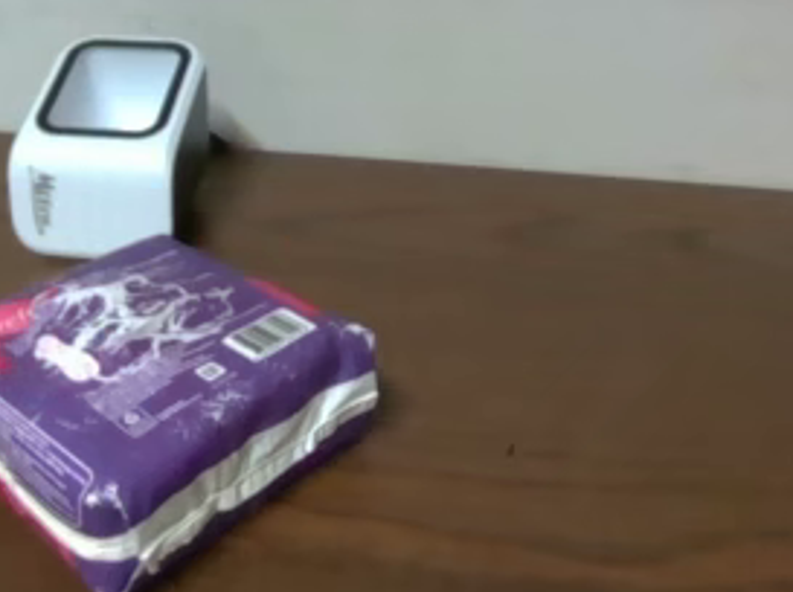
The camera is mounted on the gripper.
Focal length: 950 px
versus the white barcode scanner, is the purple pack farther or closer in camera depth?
closer

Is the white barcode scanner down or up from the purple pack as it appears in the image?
up

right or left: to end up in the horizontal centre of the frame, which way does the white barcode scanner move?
right

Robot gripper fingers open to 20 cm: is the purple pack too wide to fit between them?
no

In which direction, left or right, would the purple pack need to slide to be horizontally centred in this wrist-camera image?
right

